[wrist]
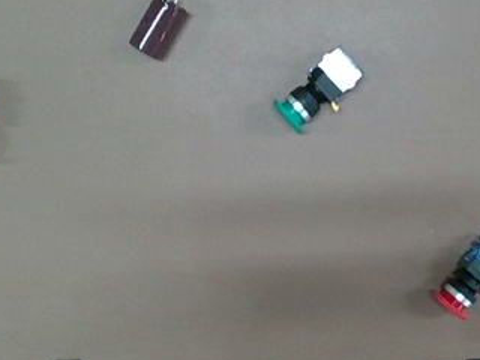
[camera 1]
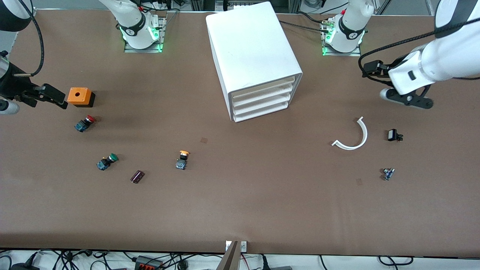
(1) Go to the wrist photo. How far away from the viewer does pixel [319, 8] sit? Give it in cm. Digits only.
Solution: 51.4
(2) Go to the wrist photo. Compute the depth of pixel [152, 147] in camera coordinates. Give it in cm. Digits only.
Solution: 54.9
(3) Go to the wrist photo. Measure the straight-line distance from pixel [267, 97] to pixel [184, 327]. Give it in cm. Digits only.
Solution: 23.5
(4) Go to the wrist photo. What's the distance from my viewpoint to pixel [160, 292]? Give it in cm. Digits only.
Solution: 56.7
